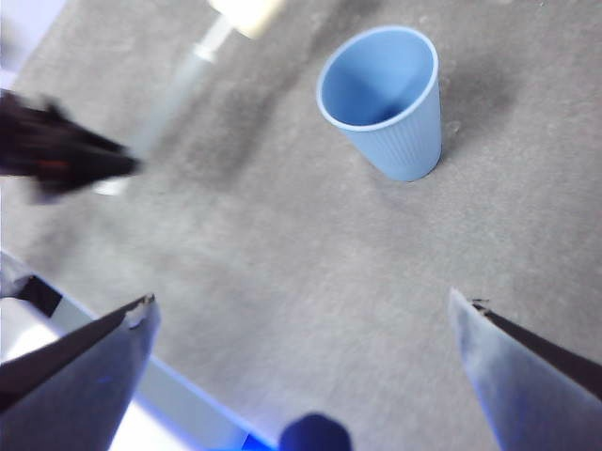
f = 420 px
### Is the breadth of the cup smaller than 60 millimetres?
No.

### Work out how far the cup is from the camera's viewpoint. (Unit: millimeters) Digits only.
351

